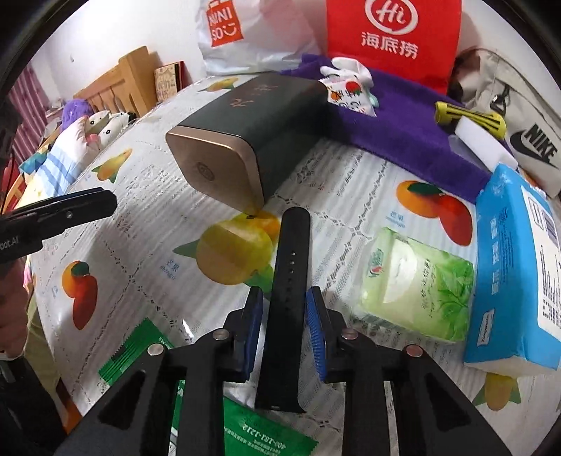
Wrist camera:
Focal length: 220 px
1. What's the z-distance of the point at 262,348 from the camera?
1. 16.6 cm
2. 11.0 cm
2. 11.0 cm
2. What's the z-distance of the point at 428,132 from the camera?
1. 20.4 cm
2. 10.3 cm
1. 20.4 cm
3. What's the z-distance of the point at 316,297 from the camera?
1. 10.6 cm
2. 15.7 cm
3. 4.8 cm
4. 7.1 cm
1. 10.6 cm
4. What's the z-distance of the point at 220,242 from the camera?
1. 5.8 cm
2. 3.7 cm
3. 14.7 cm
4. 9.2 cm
3. 14.7 cm
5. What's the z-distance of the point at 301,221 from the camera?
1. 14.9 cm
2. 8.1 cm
1. 14.9 cm
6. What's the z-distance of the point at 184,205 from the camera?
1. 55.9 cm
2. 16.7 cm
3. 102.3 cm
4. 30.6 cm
2. 16.7 cm
